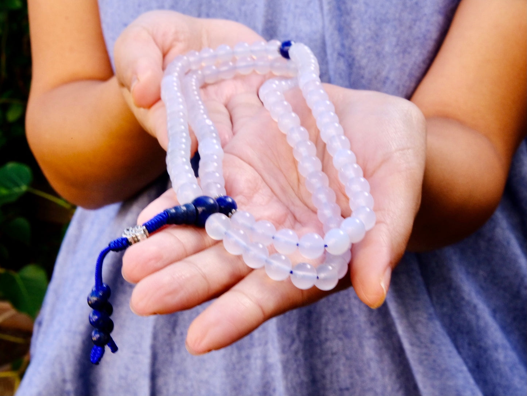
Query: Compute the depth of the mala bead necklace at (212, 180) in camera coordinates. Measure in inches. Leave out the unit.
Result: 12.1
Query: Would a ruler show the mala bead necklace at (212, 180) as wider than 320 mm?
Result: No.
